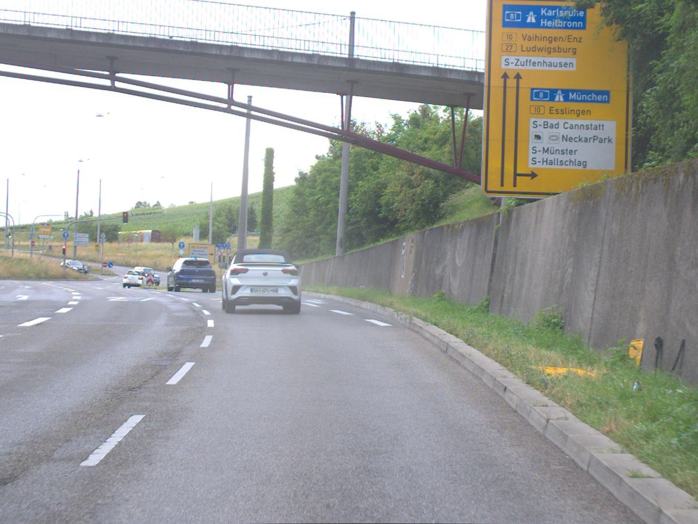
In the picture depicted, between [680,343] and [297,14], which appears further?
[297,14]

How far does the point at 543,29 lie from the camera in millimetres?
27426

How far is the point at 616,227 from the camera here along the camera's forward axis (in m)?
19.0

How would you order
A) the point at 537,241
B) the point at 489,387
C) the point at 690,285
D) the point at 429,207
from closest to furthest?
the point at 690,285 < the point at 489,387 < the point at 537,241 < the point at 429,207

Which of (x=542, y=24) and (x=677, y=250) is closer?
(x=677, y=250)

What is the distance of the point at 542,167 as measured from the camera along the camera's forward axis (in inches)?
1075

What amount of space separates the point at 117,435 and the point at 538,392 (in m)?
4.75

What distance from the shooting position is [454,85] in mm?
43088

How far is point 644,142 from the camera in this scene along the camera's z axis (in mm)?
27261

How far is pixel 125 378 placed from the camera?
1739cm

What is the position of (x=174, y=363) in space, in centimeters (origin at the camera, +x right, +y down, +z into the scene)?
(-225, 129, 1930)

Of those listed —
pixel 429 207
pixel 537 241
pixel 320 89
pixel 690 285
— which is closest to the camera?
pixel 690 285

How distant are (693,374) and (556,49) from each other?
1432 centimetres

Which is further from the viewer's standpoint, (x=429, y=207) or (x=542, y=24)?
(x=429, y=207)

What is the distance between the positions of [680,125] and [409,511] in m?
16.0

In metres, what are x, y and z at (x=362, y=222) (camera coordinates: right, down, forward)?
(0.57, -1.69, 65.08)

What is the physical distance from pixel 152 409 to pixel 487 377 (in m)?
5.35

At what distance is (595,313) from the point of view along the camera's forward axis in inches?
771

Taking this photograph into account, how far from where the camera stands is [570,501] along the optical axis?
9.13 metres

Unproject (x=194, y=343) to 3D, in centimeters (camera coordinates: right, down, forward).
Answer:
(-240, 126, 2326)

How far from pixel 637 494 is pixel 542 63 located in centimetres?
1931

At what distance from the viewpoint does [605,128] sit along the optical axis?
2728 centimetres

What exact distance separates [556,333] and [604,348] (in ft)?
7.94
